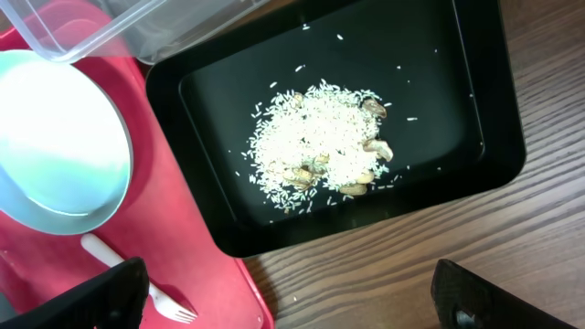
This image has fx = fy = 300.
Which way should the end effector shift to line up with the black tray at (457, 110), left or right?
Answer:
Right for the black tray at (457, 110).
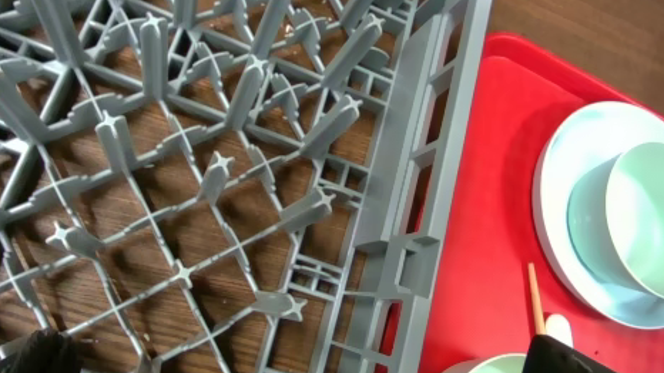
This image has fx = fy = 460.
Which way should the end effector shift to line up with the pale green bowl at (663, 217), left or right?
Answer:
Right for the pale green bowl at (663, 217).
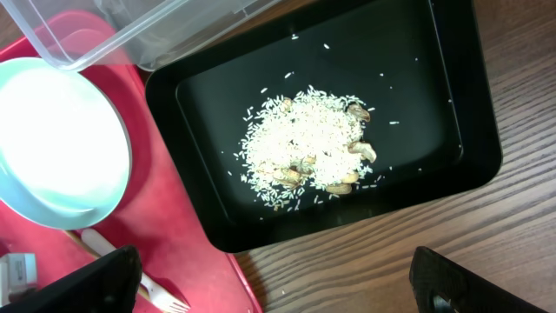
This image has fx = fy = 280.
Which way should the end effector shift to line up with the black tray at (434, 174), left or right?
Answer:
Right for the black tray at (434, 174).
